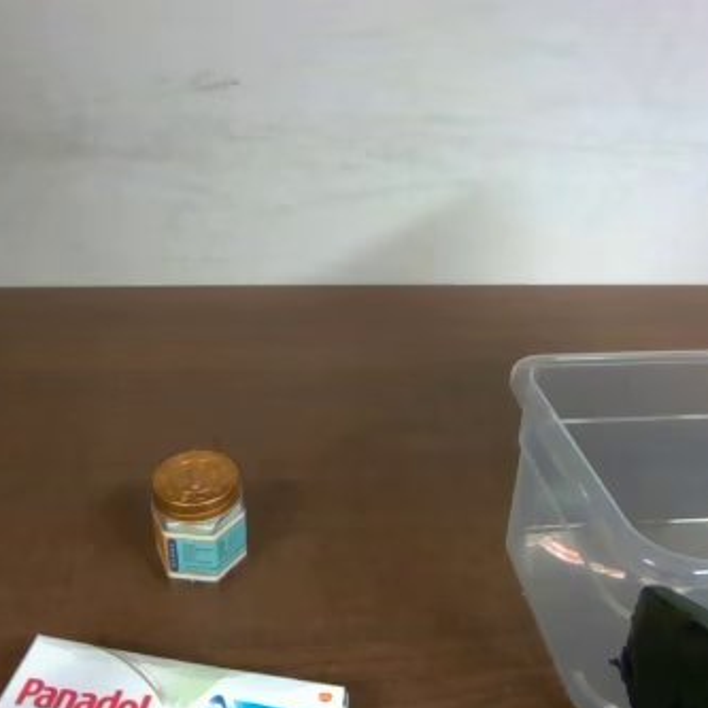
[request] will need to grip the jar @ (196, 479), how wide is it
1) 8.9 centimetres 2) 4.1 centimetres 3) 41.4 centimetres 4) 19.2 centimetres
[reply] 2)
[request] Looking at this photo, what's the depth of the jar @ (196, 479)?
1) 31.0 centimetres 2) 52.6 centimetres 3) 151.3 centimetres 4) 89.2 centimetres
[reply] 1)
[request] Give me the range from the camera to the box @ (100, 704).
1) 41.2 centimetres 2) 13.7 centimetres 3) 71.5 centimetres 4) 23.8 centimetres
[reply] 4)
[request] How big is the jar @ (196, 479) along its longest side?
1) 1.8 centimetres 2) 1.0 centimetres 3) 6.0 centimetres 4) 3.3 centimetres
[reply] 3)
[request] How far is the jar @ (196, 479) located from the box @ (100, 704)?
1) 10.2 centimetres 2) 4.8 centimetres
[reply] 1)
